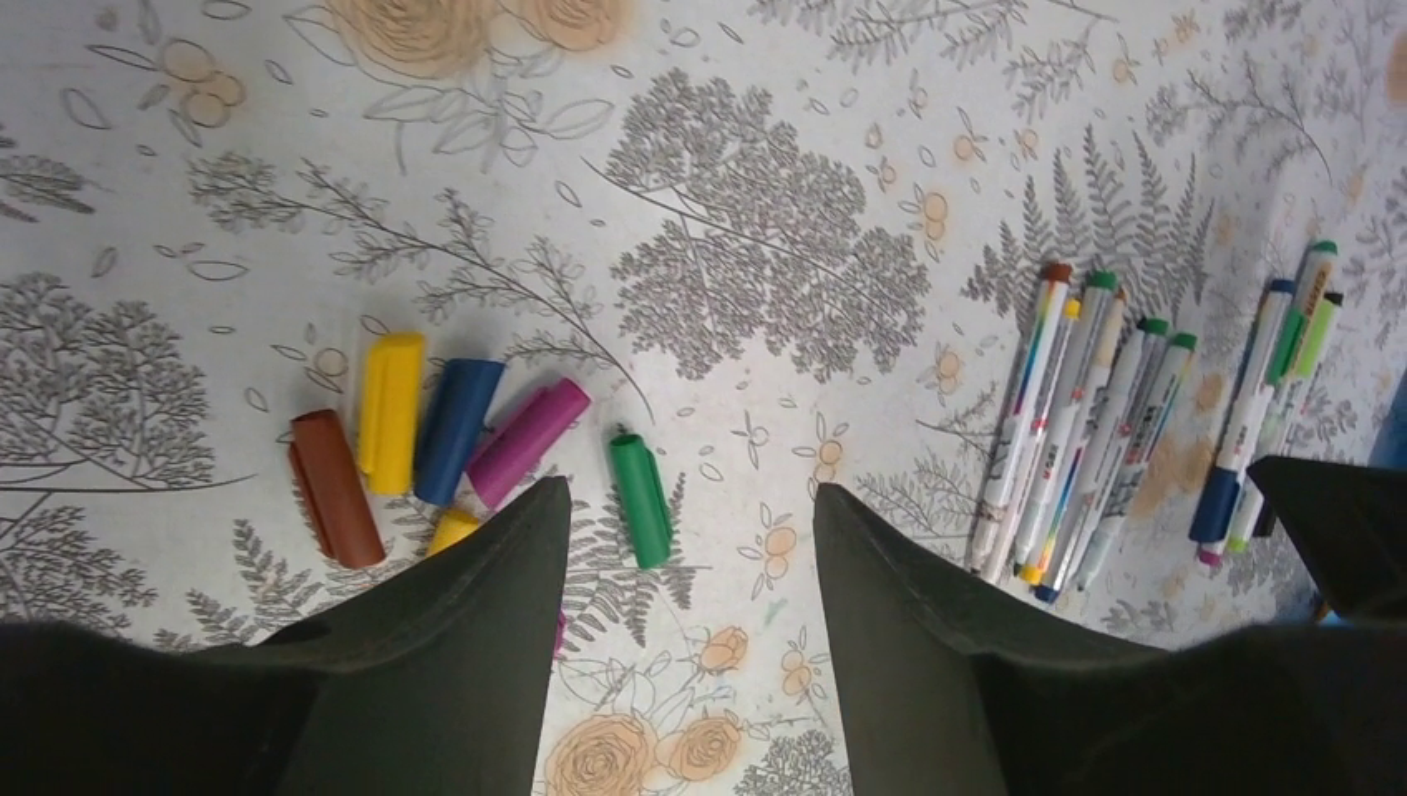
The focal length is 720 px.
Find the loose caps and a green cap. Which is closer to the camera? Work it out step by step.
Loose caps: pixel (453, 428), depth ≈ 18.8 cm
Green cap: pixel (639, 498), depth ≈ 21.7 cm
Comparison: 18.8 < 21.7
Closer to the camera: loose caps
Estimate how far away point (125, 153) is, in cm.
15.4
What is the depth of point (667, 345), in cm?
22.1
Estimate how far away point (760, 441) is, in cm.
24.3
